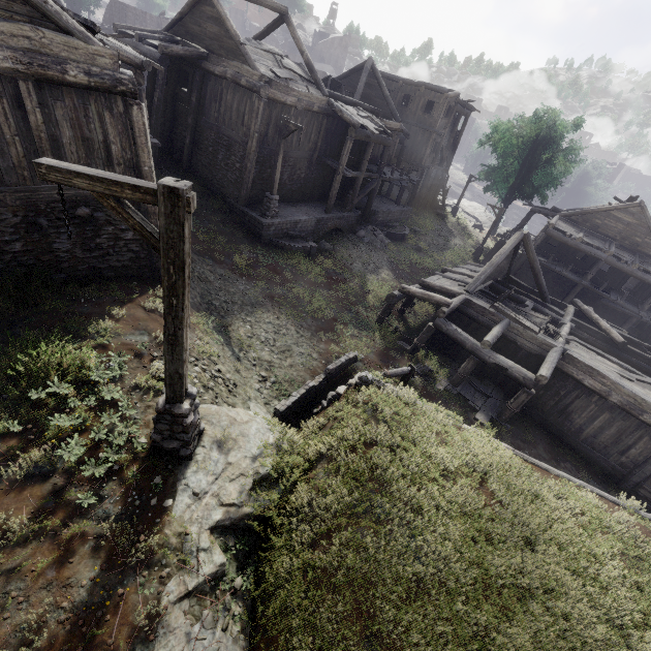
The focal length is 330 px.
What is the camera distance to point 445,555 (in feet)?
17.7

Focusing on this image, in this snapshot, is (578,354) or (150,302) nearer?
(150,302)

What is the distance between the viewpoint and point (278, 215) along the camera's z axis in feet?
61.3

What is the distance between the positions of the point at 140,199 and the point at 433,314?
727 inches

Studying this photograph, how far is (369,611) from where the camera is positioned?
479 cm

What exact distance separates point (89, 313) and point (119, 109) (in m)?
4.97

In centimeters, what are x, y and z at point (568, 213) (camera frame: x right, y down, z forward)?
(2016, -931, 2734)

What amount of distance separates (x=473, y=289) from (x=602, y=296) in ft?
56.1

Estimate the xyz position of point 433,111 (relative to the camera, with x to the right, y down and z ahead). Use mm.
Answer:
(9173, -18257, 28054)

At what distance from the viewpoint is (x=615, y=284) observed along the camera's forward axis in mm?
26882

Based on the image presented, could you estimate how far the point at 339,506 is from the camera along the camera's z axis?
230 inches

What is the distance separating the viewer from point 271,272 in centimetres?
1623

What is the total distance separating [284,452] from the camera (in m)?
7.06

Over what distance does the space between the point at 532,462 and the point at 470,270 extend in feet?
51.6

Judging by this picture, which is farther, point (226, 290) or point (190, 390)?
point (226, 290)

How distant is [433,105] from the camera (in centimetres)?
2977

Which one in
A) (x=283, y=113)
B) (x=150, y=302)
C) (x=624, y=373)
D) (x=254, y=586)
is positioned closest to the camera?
(x=254, y=586)

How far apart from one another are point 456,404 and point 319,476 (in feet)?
30.4

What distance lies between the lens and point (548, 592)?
5.43m

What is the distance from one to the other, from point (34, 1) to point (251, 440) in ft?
30.3

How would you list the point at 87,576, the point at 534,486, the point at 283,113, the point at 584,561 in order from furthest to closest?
the point at 283,113 → the point at 534,486 → the point at 584,561 → the point at 87,576

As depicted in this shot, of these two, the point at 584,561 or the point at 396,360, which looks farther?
the point at 396,360

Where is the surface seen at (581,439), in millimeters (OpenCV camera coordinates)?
(10796, 4819, 13958)
